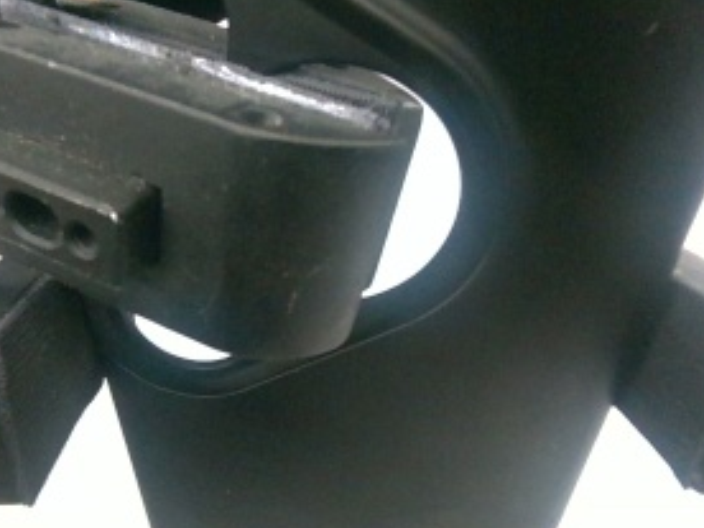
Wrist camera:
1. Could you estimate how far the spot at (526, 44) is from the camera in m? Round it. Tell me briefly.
The spot at (526, 44) sits 0.06 m from the camera.
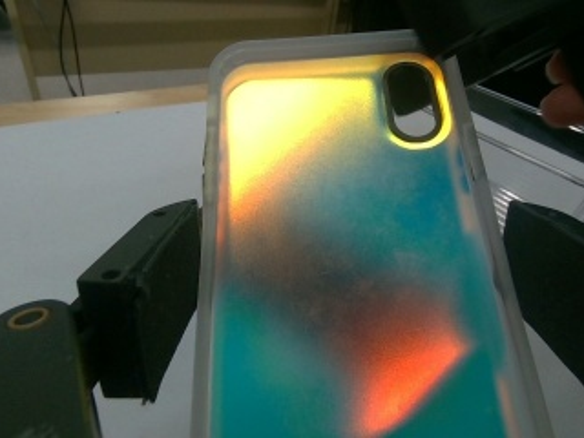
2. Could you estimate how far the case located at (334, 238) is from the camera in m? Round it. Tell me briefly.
The case located at (334, 238) sits 0.09 m from the camera.
